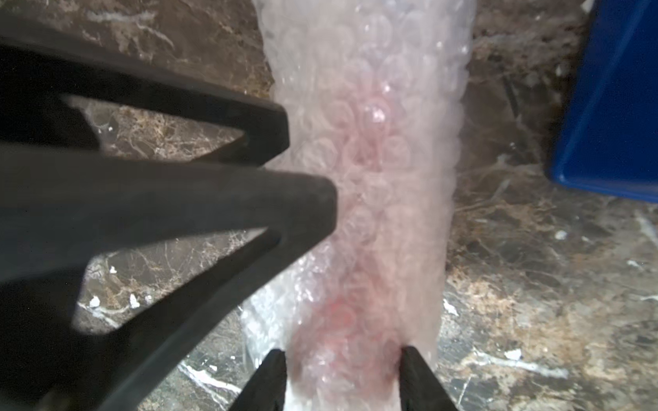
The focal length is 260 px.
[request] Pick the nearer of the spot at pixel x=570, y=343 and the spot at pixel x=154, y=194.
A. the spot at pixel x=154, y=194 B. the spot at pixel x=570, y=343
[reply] A. the spot at pixel x=154, y=194
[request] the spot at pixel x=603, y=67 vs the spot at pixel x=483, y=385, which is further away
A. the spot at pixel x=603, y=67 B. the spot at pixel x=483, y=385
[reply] B. the spot at pixel x=483, y=385
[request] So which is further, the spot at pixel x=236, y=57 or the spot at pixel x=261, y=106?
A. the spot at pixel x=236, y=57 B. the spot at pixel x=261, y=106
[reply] A. the spot at pixel x=236, y=57
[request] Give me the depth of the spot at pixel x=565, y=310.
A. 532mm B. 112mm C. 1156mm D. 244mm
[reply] B. 112mm
